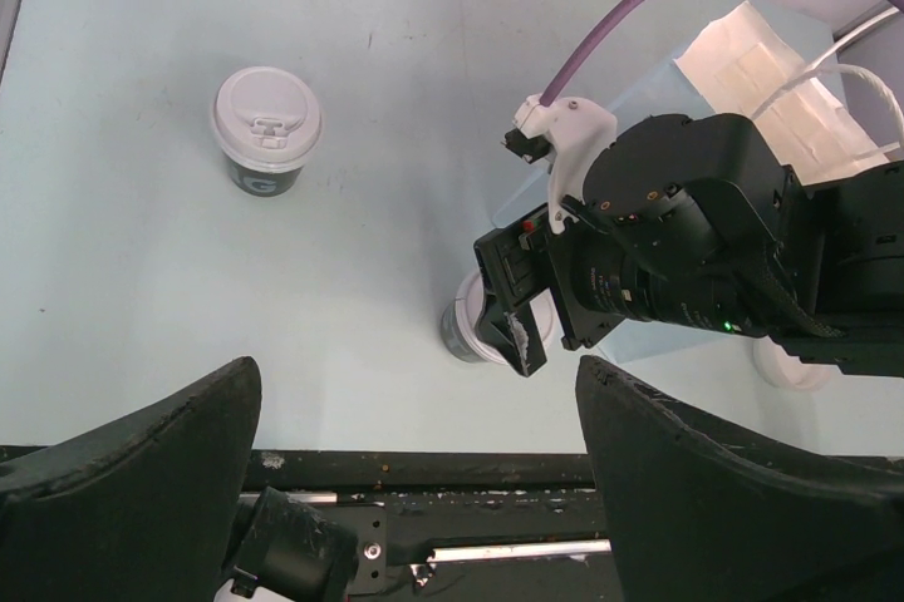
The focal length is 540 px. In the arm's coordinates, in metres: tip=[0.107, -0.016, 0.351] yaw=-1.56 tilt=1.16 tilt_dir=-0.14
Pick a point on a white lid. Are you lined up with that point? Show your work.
White lid: at (266, 107)
Spot straight below the gripper: (297, 420)
Offset right in the image ≈ -0.044 m
Offset up in the image ≈ 0.233 m
Image right, in the arm's axes = (cos(yaw), sin(yaw)) = (cos(-1.56), sin(-1.56)) = (0.011, -1.000)
Image up, in the arm's axes = (-sin(yaw), cos(yaw)) = (1.000, 0.011)
Move = offset right × image right + offset up × image up = -0.044 × (0.011, -1.000) + 0.233 × (1.000, 0.011) = (0.233, 0.047) m
New position = tip + move = (0.107, -0.016) + (0.233, 0.047) = (0.340, 0.031) m
Length of the move = √(0.233² + 0.047²) = 0.238 m
Lined up (within 0.02 m)? 0.238 ≥ 0.02, so no
